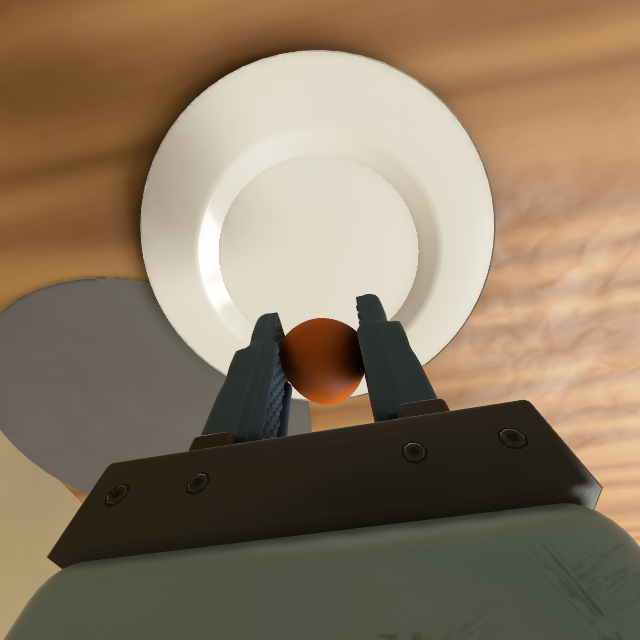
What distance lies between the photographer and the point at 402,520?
4.9cm

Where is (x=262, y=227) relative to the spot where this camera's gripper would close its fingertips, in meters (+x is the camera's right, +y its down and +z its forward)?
(-0.044, -0.073, 0.075)

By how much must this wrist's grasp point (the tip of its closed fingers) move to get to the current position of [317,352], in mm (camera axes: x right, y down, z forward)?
(-2, 9, -31)

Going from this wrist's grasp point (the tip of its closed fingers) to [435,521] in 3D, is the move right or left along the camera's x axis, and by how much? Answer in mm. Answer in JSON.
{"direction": "right", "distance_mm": 17}

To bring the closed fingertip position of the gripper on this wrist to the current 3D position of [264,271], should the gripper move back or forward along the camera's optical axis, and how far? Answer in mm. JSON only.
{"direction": "forward", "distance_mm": 91}

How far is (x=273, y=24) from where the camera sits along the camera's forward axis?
17.8 centimetres

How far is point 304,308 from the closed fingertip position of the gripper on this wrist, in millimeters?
109

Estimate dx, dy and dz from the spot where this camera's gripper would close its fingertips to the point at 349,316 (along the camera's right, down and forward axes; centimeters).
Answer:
(2.5, -0.7, 11.2)

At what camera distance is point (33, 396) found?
0.310 m

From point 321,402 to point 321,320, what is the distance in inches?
1.40

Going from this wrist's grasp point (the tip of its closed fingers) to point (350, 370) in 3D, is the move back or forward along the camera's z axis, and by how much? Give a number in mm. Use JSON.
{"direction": "back", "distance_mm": 29}

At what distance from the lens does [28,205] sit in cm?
22.4

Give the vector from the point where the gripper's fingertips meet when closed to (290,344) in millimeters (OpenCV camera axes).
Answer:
(-13, 6, -26)

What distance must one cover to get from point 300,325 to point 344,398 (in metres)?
0.037

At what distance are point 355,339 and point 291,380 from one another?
3.3 centimetres

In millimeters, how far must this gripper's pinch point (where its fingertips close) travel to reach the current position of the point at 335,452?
95

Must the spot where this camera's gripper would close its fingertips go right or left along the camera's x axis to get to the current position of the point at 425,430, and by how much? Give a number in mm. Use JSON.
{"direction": "right", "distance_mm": 20}

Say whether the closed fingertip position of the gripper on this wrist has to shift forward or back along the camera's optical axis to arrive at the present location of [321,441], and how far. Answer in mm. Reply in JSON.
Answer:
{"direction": "back", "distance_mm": 90}

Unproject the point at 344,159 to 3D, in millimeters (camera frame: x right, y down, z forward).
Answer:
(17, -109, 206)

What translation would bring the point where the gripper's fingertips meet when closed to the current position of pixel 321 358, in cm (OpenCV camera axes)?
(0.0, 1.1, -3.2)
